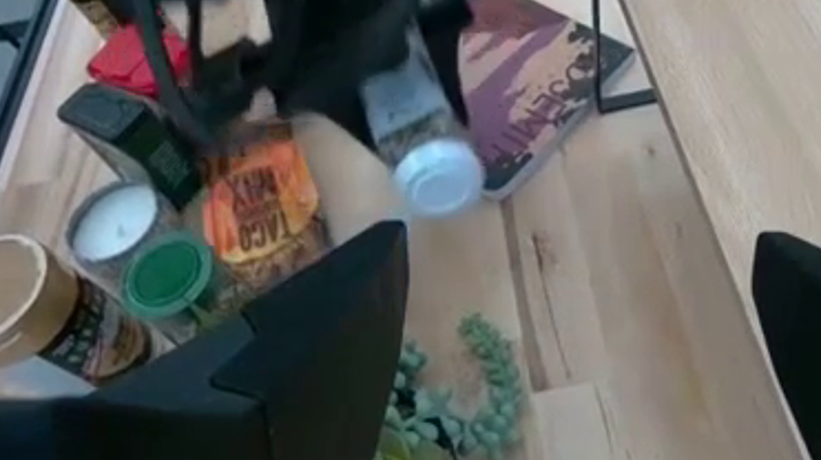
Operator: For moving the maroon book to the seasoning jar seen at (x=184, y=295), state the direction in the image: up or down.
(A) up
(B) down
Robot: B
Operator: If we moved the seasoning jar instead of the camera, which way sideways would it need to go to be horizontally centred in the photo?
(A) left
(B) right
Robot: B
Operator: quick depth q: does the seasoning jar need to go farther from the cam or closer to the cam to get to the maroon book?
(A) closer
(B) farther
Robot: B
Operator: Which way across the photo must the maroon book be dragged so that it reaches the seasoning jar? Choose right or left.
(A) left
(B) right
Robot: A
